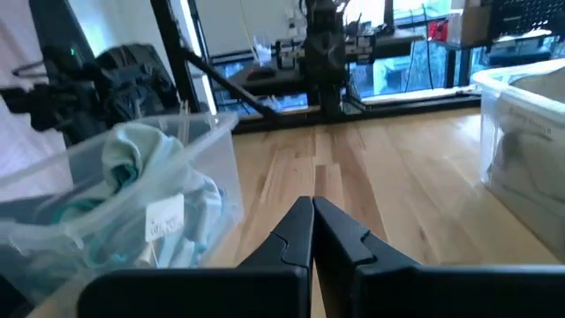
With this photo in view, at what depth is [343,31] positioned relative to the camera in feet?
1.763

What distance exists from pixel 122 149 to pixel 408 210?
0.348 m

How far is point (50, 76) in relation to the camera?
0.638 meters

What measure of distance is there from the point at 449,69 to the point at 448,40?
25.8cm

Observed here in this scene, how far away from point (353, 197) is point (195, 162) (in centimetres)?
24.0

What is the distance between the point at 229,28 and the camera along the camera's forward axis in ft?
11.000

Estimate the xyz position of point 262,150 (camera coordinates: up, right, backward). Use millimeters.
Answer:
(22, -56, -648)

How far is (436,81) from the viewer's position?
2.832 meters

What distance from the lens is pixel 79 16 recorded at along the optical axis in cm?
255.9

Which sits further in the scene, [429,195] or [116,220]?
[429,195]

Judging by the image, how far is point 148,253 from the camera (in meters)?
0.254

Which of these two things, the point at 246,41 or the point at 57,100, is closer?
the point at 57,100

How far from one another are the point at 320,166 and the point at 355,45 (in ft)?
0.785

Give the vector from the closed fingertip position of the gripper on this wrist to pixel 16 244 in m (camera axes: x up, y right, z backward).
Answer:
(-0.037, -0.189, -0.077)

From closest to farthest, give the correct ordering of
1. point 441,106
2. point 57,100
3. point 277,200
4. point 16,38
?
point 277,200, point 57,100, point 441,106, point 16,38

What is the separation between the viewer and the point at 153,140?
0.959 feet

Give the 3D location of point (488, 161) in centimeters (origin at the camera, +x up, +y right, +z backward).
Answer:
(-0.1, 27.2, -38.4)

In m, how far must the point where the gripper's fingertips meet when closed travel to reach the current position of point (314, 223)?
0.024

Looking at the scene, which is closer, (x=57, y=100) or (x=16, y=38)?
(x=57, y=100)

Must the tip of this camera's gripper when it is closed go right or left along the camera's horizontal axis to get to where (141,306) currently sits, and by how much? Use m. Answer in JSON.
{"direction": "left", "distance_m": 0.029}

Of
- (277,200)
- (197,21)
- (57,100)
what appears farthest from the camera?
(197,21)

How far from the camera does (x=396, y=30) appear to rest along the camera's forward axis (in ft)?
3.790

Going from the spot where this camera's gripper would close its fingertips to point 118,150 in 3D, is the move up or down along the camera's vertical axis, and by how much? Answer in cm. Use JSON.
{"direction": "up", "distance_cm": 2.8}

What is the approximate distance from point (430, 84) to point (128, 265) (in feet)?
10.591

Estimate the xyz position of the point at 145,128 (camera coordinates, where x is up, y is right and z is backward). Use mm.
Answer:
(33, -145, -291)

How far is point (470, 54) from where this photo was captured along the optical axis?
2.373 m

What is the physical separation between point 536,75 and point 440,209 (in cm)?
19.1
